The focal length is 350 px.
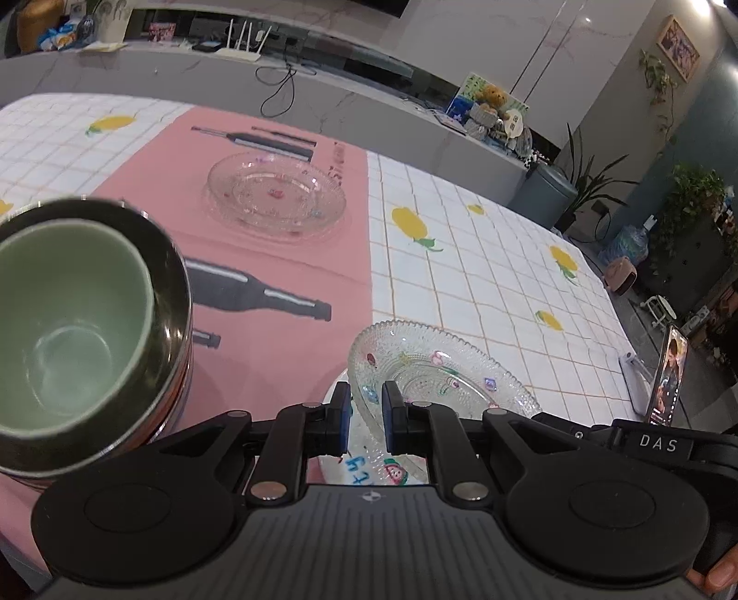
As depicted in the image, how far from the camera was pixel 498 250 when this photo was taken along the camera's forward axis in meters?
0.478

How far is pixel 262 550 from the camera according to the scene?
0.143 feet

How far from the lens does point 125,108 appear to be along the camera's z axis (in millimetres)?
364

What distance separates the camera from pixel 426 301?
1.086 feet

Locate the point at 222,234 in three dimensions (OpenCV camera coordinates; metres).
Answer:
(-0.131, -0.065, 0.281)

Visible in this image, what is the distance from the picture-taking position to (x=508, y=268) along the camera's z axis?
1.493ft

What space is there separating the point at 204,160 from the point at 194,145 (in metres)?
0.042

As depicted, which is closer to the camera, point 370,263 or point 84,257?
point 84,257

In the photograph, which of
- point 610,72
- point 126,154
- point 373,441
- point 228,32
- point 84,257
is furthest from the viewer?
point 610,72

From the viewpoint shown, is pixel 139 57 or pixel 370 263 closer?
pixel 370 263

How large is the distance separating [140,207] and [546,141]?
6.869 ft

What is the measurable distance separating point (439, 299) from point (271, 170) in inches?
9.64

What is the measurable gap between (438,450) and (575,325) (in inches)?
18.05

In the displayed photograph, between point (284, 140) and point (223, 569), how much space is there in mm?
503

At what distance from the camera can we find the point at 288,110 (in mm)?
1284

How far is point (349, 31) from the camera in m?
1.231

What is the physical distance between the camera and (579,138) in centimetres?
159.6

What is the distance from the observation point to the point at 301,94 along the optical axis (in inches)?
48.88

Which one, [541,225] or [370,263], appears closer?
[370,263]

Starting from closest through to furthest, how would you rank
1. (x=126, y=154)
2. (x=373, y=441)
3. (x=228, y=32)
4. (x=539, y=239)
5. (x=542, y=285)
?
(x=373, y=441)
(x=126, y=154)
(x=542, y=285)
(x=539, y=239)
(x=228, y=32)

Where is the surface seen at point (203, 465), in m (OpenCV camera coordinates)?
(-0.037, 0.035, 0.065)

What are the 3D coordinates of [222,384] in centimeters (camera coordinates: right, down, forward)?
(-9.2, 4.8, 19.9)

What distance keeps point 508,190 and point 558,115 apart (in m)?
0.609
